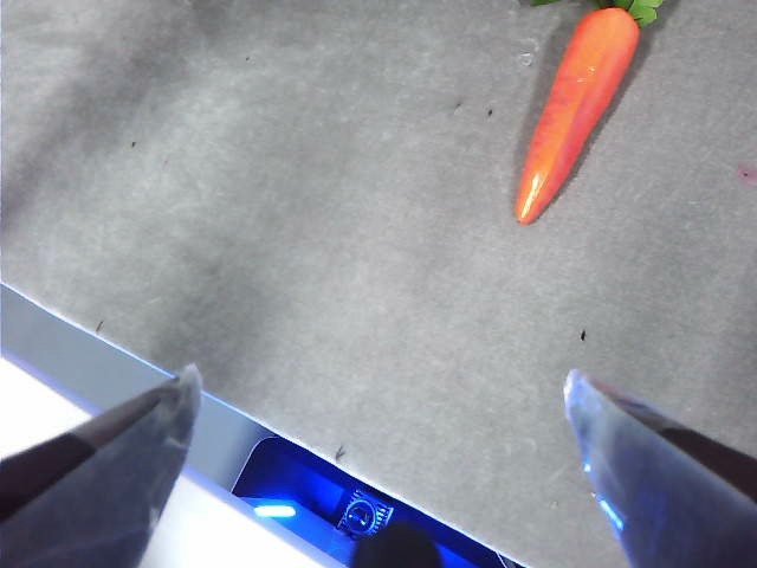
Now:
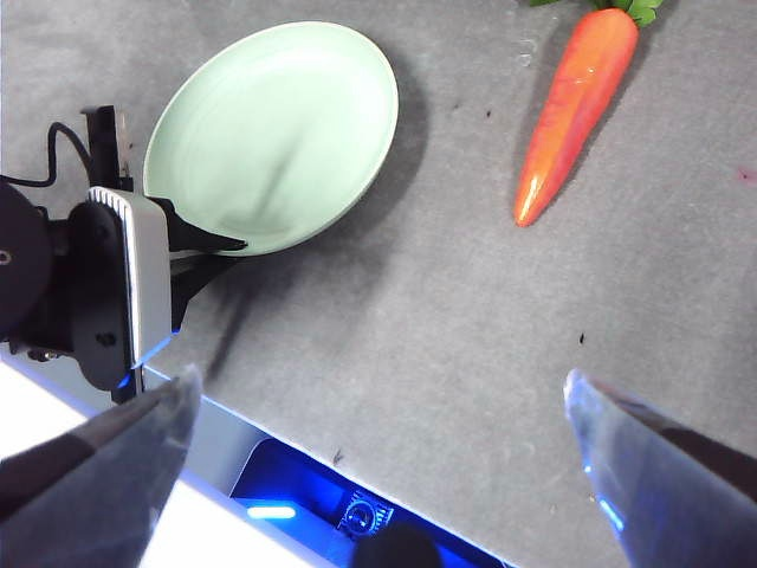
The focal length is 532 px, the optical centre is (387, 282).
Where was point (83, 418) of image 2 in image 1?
[83, 414]
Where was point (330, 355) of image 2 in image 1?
[332, 352]
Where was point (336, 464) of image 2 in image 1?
[338, 460]
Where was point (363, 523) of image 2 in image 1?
[363, 522]
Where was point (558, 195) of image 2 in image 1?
[560, 193]
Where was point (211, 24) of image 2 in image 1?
[213, 23]
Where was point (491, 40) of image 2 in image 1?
[492, 39]
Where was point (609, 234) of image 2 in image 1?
[610, 232]
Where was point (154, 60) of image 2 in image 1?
[156, 59]
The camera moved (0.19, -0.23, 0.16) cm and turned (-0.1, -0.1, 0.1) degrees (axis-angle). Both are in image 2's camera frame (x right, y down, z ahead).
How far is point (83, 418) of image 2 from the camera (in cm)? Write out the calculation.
Same point in image 1: (83, 414)
Lens distortion: small
Without the rotation = (83, 414) rotated by (0.1, 0.1, -0.1) degrees = (85, 413)
Disparity in y = 413 - 418 = -5 px, too small to triangulate
Depth ≈ 39.4 cm
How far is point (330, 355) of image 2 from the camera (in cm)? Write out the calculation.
Same point in image 1: (332, 352)
Lens distortion: small
Without the rotation = (332, 352) rotated by (0.1, 0.1, -0.1) degrees = (333, 351)
Disparity in y = 351 - 355 = -4 px, too small to triangulate
Depth ≈ 35.0 cm
